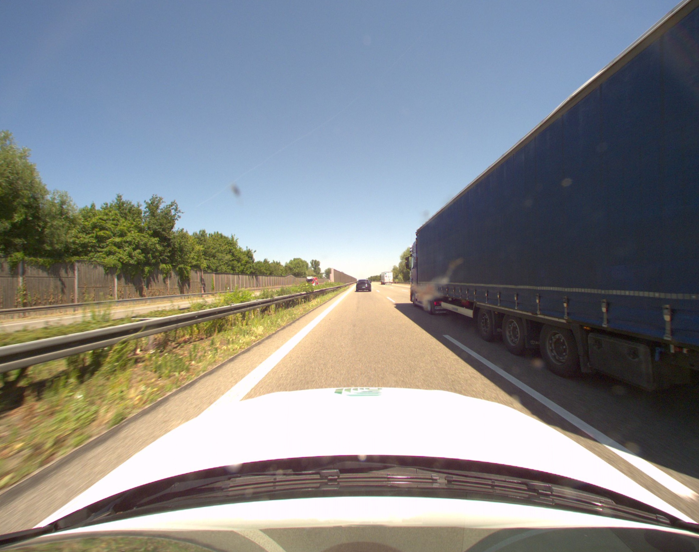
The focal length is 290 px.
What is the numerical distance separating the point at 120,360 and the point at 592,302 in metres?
7.07

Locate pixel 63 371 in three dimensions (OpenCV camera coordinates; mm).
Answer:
(-4527, 1503, 4743)

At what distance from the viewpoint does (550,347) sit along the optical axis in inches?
189

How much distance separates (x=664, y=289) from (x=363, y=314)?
1068 cm

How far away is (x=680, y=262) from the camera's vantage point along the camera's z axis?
2668 mm

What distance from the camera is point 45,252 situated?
2428cm

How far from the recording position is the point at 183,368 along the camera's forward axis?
200 inches

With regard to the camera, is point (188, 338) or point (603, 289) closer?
point (603, 289)

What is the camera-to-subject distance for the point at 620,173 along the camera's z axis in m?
3.29

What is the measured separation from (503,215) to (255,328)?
727cm

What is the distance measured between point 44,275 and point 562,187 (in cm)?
3275

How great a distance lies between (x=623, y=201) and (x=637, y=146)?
1.85 feet

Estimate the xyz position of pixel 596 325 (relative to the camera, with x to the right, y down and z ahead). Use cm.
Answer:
(316, 62, 369)

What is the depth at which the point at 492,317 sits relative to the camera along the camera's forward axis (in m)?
6.71

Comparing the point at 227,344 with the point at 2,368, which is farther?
the point at 227,344

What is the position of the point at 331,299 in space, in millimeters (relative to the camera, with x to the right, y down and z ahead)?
(-1468, 1865, 23987)

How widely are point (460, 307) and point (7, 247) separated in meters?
32.2

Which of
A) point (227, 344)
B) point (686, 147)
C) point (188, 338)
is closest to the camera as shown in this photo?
point (686, 147)

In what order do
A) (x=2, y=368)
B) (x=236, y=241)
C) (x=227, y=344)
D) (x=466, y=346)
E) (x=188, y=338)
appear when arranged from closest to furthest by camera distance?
(x=2, y=368) < (x=466, y=346) < (x=227, y=344) < (x=188, y=338) < (x=236, y=241)

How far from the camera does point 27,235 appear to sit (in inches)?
884

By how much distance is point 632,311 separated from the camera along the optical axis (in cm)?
317

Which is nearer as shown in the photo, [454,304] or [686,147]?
[686,147]

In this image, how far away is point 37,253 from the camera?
23.4 m
